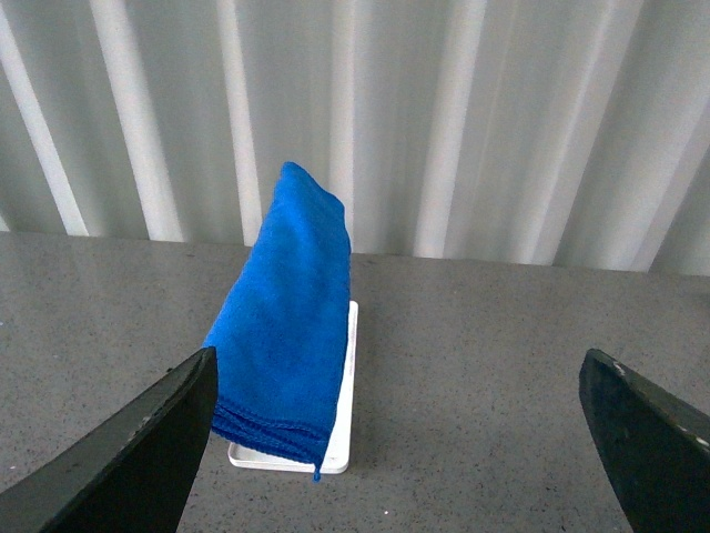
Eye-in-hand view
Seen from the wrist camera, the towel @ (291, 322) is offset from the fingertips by 2 in left.
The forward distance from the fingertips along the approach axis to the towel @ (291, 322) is 7 in.
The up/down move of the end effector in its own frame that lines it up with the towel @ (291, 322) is 5 in down.
